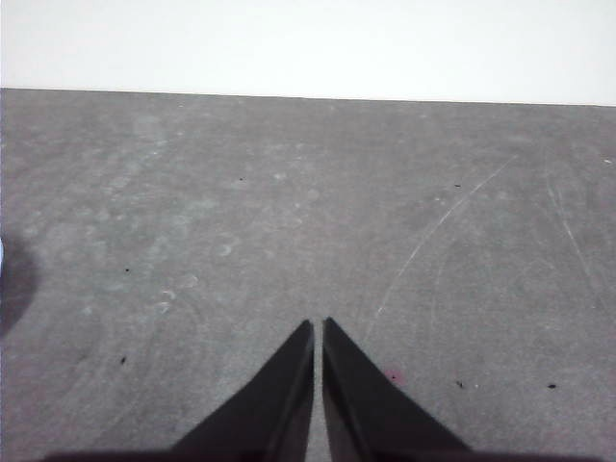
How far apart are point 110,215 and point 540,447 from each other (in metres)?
0.36

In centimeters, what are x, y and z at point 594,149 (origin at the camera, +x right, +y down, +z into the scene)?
(35.1, -10.1, 54.9)

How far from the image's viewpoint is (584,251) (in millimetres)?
363

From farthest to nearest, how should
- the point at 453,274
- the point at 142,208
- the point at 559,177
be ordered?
1. the point at 559,177
2. the point at 142,208
3. the point at 453,274

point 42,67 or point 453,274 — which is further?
point 42,67

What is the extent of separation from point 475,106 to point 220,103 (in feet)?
1.30

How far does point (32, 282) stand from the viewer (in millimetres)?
311

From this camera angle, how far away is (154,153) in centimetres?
50.3

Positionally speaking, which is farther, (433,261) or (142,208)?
(142,208)

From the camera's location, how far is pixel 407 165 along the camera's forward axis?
1.633ft

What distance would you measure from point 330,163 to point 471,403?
1.042 ft

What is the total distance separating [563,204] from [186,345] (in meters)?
0.37

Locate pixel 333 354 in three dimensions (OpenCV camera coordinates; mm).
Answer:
(4, 28, 99)

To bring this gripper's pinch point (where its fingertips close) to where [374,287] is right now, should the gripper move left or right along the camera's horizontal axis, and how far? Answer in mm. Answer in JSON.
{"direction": "right", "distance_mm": 43}

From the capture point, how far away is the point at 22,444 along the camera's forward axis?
0.696 feet

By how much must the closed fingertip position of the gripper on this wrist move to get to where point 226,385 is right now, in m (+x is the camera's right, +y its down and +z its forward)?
(-0.051, 0.058, 0.122)

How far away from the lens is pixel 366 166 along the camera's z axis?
0.49 meters

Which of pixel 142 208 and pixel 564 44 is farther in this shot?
pixel 564 44

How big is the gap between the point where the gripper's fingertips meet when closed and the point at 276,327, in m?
0.17

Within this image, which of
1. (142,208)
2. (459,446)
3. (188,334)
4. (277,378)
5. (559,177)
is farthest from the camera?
(559,177)

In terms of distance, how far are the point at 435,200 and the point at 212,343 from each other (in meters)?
0.26

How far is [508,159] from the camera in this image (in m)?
0.52

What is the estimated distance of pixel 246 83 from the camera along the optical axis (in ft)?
2.25

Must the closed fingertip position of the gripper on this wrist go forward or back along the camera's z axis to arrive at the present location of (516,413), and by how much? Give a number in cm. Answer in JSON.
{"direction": "forward", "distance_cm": 11.3}

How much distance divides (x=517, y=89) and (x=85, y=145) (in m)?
0.63

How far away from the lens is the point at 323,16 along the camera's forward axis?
634mm

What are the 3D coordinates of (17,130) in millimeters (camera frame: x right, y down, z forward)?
(-377, -126, 550)
